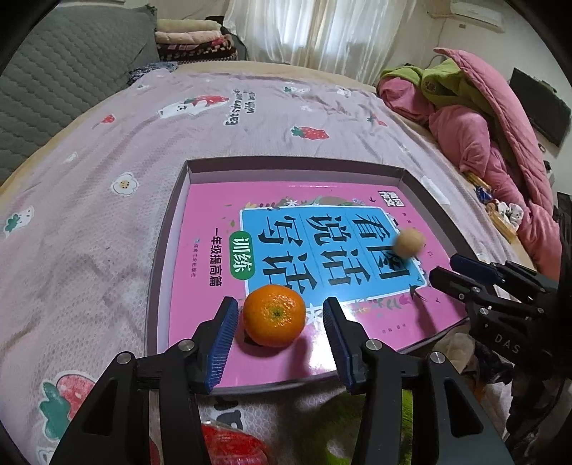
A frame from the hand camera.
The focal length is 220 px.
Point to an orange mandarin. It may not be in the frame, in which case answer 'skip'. 274,316
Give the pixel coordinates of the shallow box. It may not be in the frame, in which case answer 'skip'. 172,200
